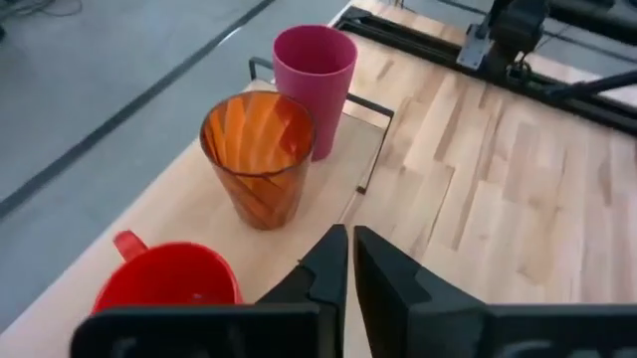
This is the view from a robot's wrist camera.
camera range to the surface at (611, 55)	228.0cm
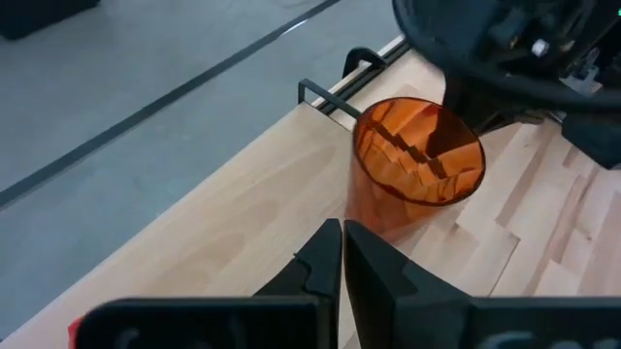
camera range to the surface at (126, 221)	131.6cm
